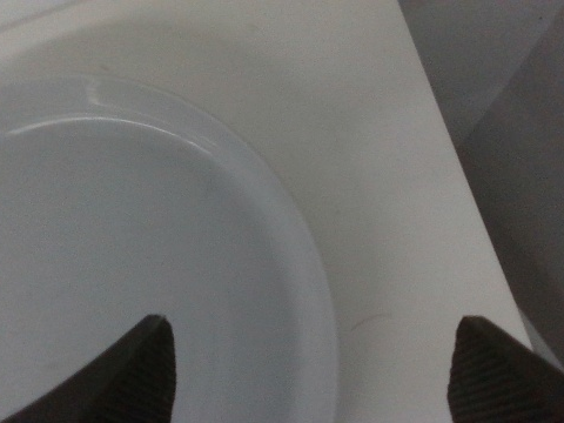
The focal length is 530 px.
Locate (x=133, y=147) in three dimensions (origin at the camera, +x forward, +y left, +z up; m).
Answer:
(0.195, 0.055, 0.024)

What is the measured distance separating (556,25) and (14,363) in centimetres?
41.6

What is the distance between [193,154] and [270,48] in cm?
5.0

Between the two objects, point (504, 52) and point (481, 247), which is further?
point (504, 52)

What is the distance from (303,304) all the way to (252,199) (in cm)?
4.1

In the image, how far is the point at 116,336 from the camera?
0.181 metres

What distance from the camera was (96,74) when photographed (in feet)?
0.670

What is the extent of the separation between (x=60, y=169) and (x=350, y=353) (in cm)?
12.4

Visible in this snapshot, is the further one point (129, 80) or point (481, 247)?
point (129, 80)

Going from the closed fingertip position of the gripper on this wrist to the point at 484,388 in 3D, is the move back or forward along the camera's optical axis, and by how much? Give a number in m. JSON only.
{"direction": "back", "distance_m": 0.018}

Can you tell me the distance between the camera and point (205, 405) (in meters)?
0.174

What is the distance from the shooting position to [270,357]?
176 mm

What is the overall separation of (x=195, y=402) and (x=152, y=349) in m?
0.081

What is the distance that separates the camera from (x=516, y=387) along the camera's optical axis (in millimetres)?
89

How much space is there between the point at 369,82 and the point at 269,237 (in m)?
0.067

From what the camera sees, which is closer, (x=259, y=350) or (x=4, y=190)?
(x=259, y=350)

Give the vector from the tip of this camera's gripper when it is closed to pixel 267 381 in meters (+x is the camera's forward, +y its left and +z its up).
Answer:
(0.055, 0.011, -0.023)

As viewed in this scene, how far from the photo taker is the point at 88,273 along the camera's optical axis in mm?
188

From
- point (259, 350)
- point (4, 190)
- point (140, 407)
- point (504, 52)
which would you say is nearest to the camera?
point (140, 407)

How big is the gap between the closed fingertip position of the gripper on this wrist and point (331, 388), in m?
0.059

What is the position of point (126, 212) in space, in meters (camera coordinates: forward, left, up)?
(0.190, 0.056, 0.000)

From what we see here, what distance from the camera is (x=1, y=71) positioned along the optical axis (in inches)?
8.24

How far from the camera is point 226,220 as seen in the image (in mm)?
186

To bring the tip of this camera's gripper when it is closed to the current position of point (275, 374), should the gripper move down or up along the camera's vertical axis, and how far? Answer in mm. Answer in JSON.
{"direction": "down", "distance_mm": 21}

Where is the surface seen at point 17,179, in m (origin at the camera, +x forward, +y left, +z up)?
(0.197, 0.099, 0.012)

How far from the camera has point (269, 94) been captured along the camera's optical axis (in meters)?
0.196

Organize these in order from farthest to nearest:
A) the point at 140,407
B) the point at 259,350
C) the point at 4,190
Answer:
the point at 4,190 → the point at 259,350 → the point at 140,407
